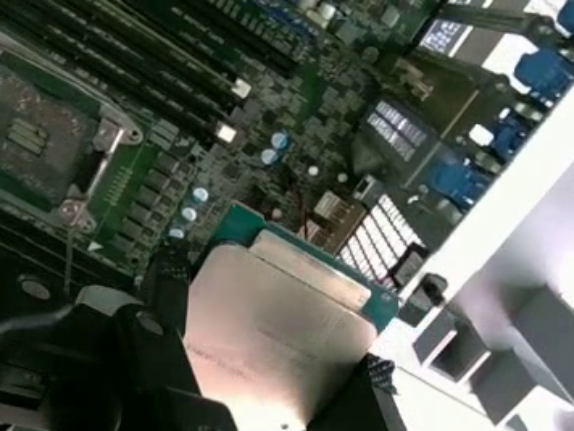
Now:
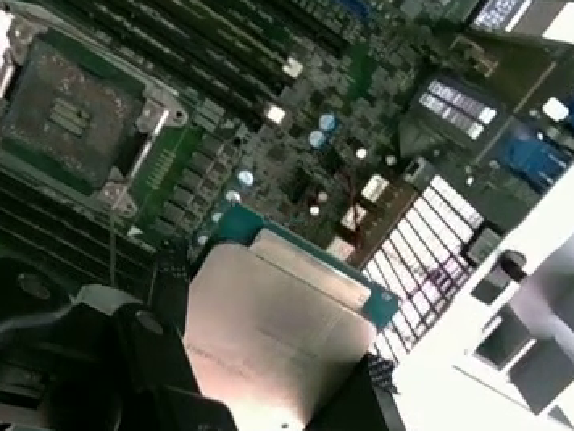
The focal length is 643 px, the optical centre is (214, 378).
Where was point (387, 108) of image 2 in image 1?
[338, 127]
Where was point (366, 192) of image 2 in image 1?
[319, 209]
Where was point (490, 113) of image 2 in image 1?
[421, 138]
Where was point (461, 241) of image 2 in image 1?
[395, 262]
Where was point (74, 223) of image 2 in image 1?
[36, 239]
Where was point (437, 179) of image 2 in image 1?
[384, 198]
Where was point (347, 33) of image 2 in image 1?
[296, 54]
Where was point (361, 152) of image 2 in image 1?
[313, 170]
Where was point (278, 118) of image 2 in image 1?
[229, 137]
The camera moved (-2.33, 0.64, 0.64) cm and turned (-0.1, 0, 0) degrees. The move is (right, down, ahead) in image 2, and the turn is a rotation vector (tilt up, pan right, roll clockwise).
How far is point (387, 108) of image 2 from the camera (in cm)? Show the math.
Match in image 1: (338, 127)
Lens distortion: small
Without the rotation = (338, 127) rotated by (0.1, 0, 0) degrees = (338, 126)
Shift in x = 338 - 387 = -49 px
Pixels from centre = 338 - 214 = 124 px
Depth = (focal length * move right - pixels from centre * move ahead) / shift = (643 * (-2.33) - 124 * 0.64) / (-49) = (-1498.19 - 79.36) / (-49) = -1577.55 / (-49) = 32.2 cm
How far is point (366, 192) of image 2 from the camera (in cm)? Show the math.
Match in image 1: (319, 209)
Lens distortion: small
Without the rotation = (319, 209) rotated by (0.1, 0, 0) degrees = (319, 208)
Shift in x = 319 - 366 = -47 px
Pixels from centre = 319 - 214 = 105 px
Depth = (focal length * move right - pixels from centre * move ahead) / shift = (643 * (-2.33) - 105 * 0.64) / (-47) = (-1498.19 - 67.2) / (-47) = -1565.39 / (-47) = 33.3 cm
